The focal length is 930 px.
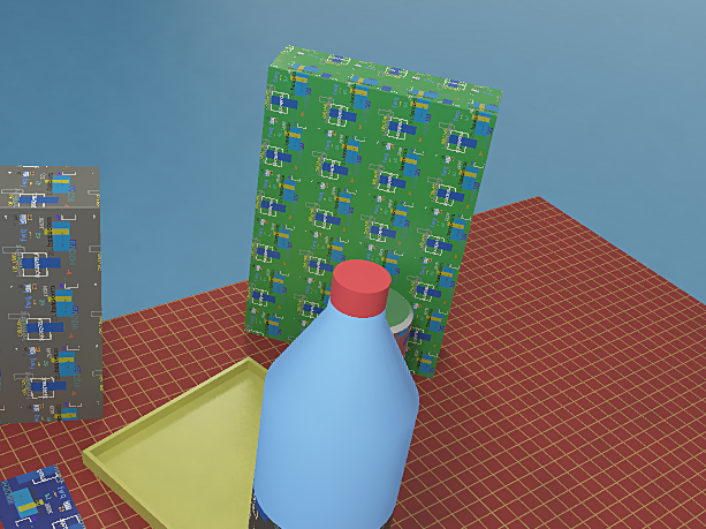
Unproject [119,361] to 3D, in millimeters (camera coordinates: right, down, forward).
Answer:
(-218, 90, 863)

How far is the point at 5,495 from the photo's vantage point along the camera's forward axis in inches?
28.20

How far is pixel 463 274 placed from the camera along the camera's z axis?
42.01 inches

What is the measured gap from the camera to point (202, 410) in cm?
82.0

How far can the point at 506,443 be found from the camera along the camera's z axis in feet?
2.773

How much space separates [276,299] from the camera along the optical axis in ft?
2.935

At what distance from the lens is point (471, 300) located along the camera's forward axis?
40.43 inches

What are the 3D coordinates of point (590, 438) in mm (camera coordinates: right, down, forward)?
(220, 162, 866)

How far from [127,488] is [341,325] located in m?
0.328

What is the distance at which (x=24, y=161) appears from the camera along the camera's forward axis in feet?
8.447

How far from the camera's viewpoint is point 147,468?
2.481ft

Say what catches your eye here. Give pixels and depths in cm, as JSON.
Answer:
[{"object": "bottle", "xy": [329, 456], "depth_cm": 49.2}, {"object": "card", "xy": [38, 515], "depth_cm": 70.5}]
